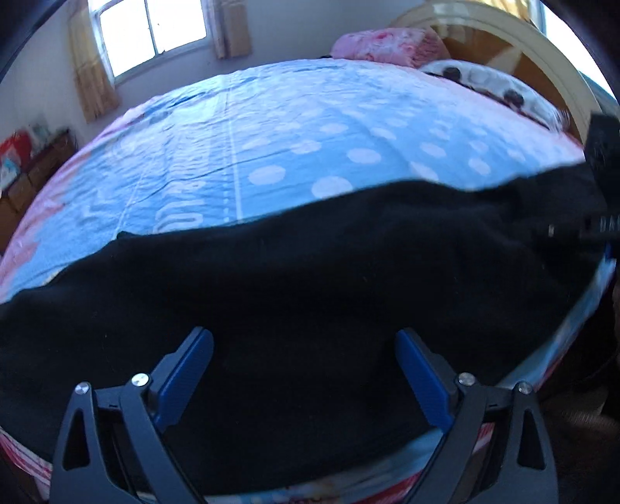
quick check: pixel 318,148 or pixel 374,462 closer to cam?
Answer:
pixel 374,462
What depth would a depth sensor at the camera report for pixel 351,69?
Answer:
22.3in
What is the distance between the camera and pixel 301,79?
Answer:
18.3in
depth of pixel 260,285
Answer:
4.3in
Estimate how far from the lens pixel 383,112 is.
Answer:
10.7in
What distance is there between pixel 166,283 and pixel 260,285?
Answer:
2.2in
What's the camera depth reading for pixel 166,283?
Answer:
4.5in
